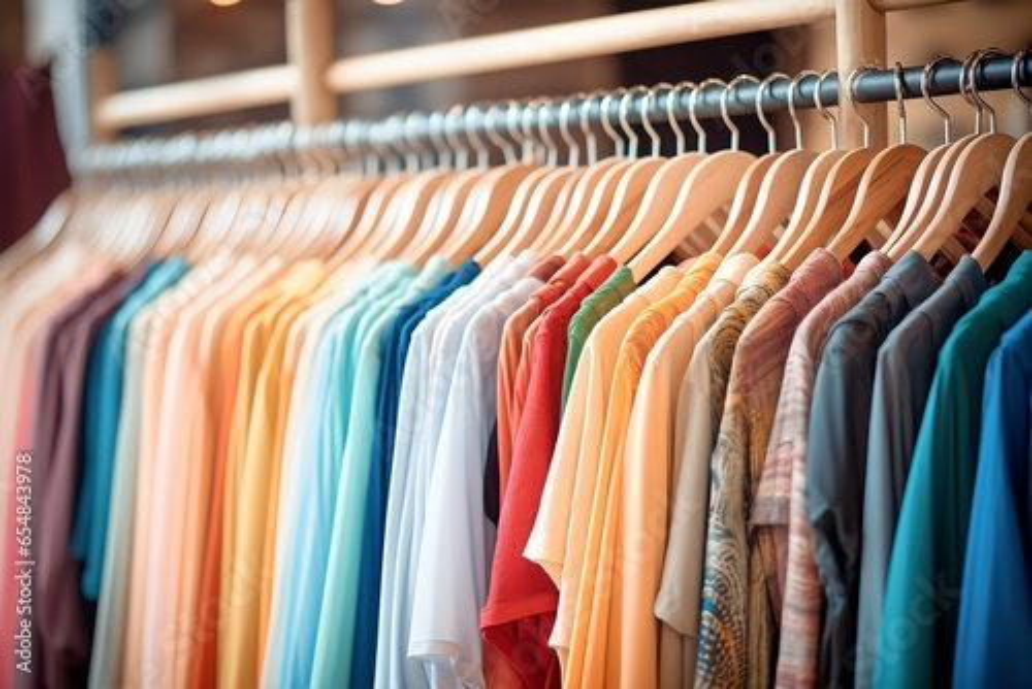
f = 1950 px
Please tell me the depth of the hanger hook near (931, 102) as seen from the camera.
Answer:
Roughly 237 centimeters
The green shirt near (593, 318) and the blue shirt near (106, 421): which of them is farther from the lens?
Answer:
The blue shirt
What is the true 3D distance from the blue shirt near (106, 421) to the yellow shirt near (583, 454)?
Answer:
Roughly 88 centimeters
Has the yellow shirt near (583, 454) got more than 300 centimeters of space between it and the camera? Answer yes or no.
Answer:
No
